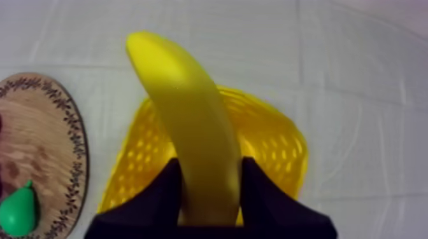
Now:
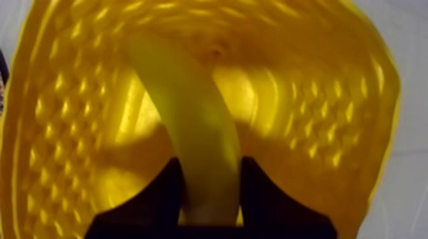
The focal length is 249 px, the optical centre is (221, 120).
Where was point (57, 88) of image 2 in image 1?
[138, 146]
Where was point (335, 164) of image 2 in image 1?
hidden
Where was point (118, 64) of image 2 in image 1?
[164, 136]
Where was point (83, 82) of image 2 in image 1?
[148, 145]
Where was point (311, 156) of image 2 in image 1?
hidden
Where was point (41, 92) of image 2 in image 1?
[133, 146]
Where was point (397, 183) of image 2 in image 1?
[350, 221]
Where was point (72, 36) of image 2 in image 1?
[148, 121]
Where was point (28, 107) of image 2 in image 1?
[127, 153]
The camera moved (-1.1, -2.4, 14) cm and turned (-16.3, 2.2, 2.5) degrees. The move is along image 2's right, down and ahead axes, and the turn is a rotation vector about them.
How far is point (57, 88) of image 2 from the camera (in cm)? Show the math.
Same point in image 1: (138, 146)
Lens distortion: too large to triangulate
Estimated depth ≈ 11.1 cm
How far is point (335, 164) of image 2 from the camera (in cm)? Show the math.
Same point in image 1: hidden, so can't triangulate
Estimated depth ≈ 14.9 cm
